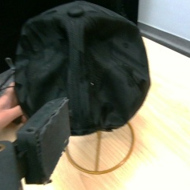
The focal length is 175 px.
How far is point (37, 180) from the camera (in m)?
0.07
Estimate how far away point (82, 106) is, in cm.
16.9
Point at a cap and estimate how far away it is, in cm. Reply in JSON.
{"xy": [83, 68], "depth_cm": 16.9}
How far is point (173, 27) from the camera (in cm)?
157.1
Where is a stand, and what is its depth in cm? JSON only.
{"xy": [97, 172], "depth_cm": 34.9}
